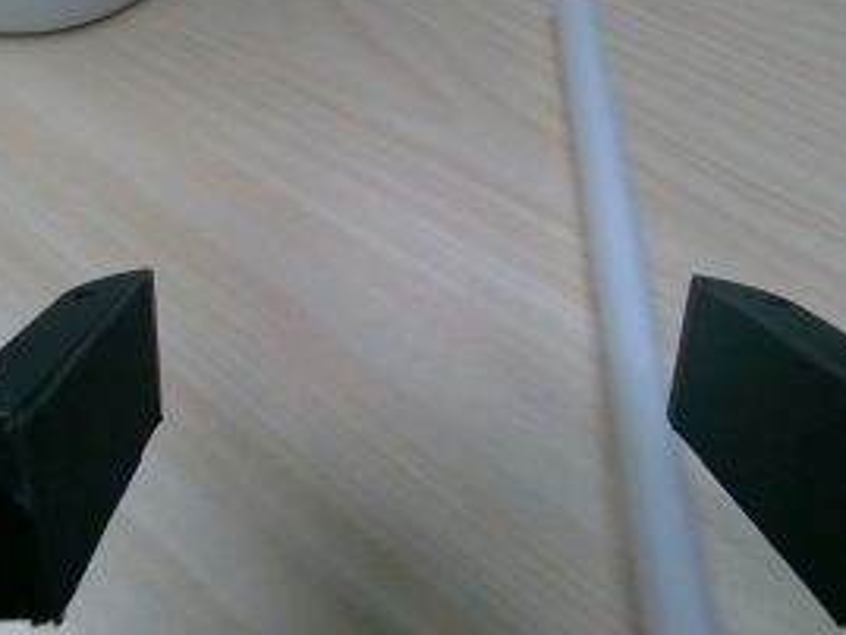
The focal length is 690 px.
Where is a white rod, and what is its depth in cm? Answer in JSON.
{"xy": [671, 573], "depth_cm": 13.5}
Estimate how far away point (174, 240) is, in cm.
17.2
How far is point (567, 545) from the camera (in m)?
0.138
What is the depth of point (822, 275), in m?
0.172
